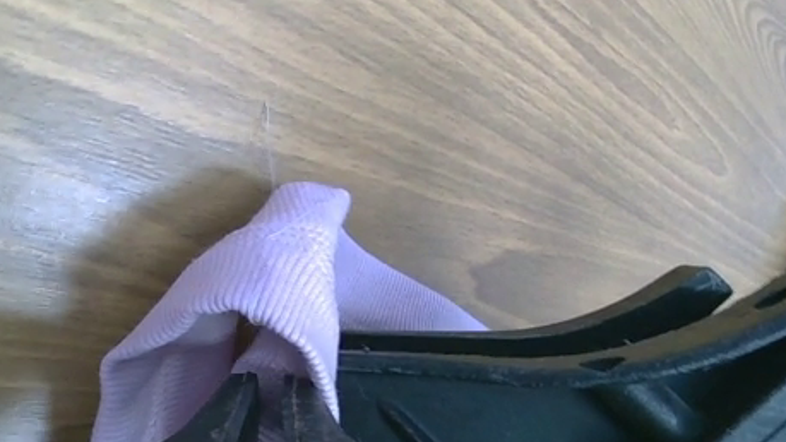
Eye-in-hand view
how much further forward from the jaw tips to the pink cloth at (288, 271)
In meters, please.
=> Around 0.014 meters forward.
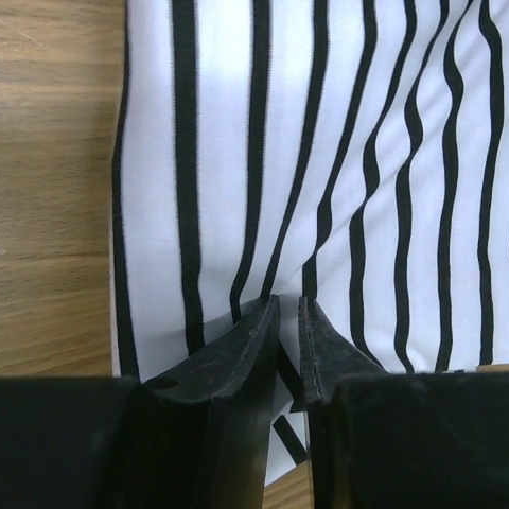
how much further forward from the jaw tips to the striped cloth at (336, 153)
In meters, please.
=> Around 0.041 meters forward.
